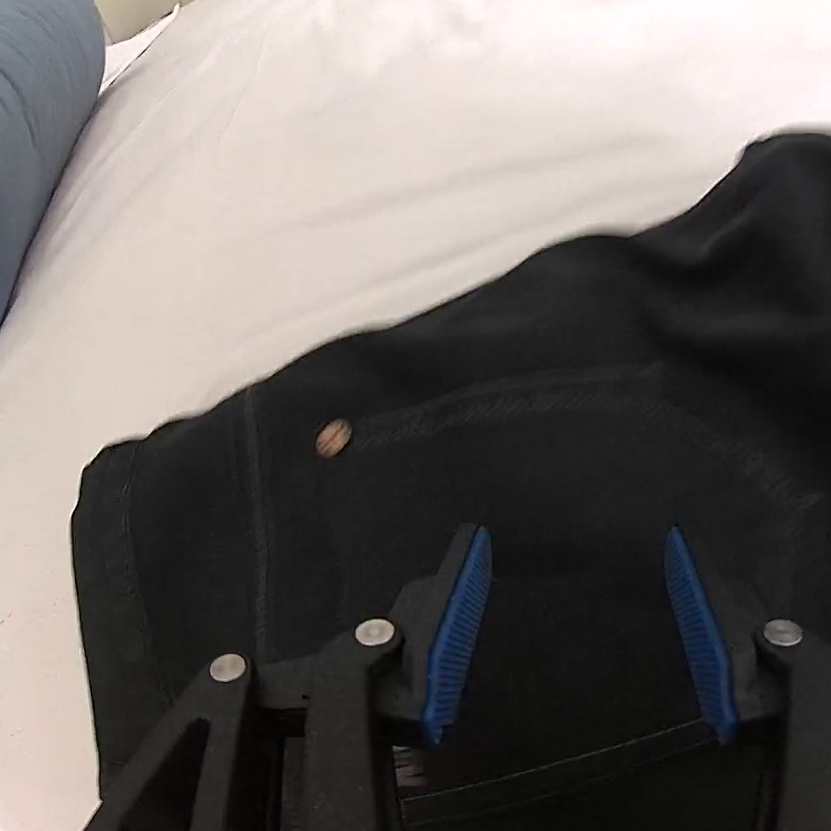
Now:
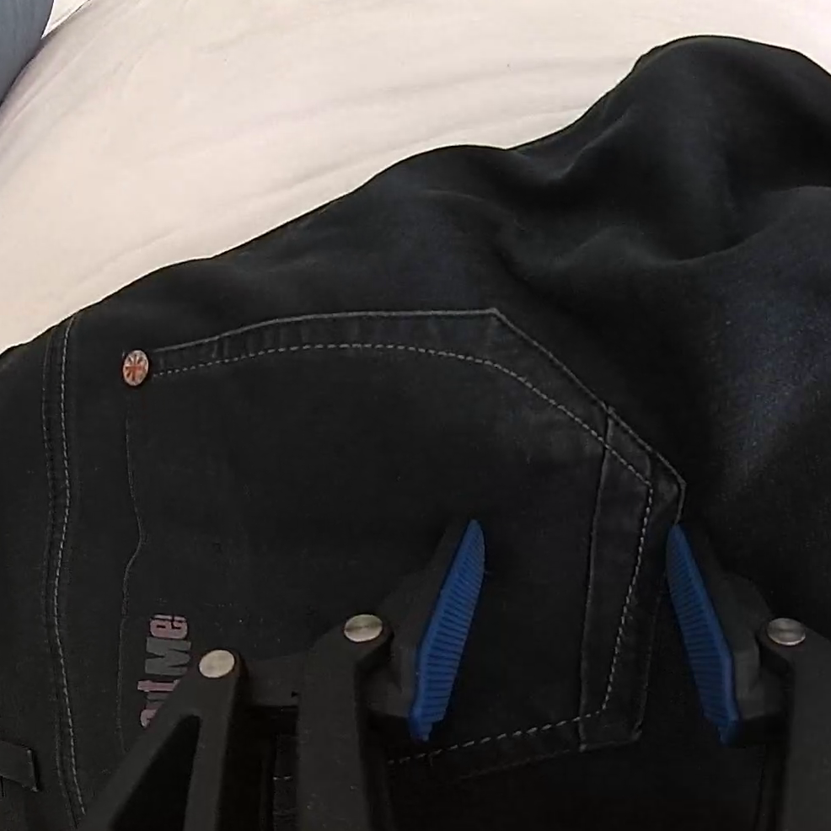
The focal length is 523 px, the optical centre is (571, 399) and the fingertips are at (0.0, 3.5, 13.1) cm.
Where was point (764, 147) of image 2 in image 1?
out of view
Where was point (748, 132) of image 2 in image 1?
out of view
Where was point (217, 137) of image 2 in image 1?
[335, 209]
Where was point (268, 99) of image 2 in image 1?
[380, 170]
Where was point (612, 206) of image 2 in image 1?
[742, 280]
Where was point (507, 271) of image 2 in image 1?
[659, 338]
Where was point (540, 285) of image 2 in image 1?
[689, 349]
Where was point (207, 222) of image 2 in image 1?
[357, 294]
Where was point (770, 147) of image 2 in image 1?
out of view
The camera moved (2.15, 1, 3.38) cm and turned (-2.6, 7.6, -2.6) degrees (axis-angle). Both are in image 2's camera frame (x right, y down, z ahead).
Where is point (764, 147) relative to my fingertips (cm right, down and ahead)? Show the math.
Match in image 1: out of view, so can't triangulate
Estimated depth ≈ 14.6 cm
Right of the camera ≈ 6.2 cm
Down from the camera ≈ -8.1 cm
Offset = (right, down, depth) - fingertips = (6.2, -8.1, 14.6) - (0.0, 3.5, 13.1) = (6.2, -11.6, 1.5) cm
Between the fingers? no
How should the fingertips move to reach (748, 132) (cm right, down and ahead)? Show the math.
Match in image 1: out of view, so can't triangulate
Estimated depth ≈ 14.6 cm
Right of the camera ≈ 5.7 cm
Down from the camera ≈ -8.6 cm
Offset = (right, down, depth) - fingertips = (5.7, -8.6, 14.6) - (0.0, 3.5, 13.1) = (5.7, -12.1, 1.5) cm
Between the fingers? no
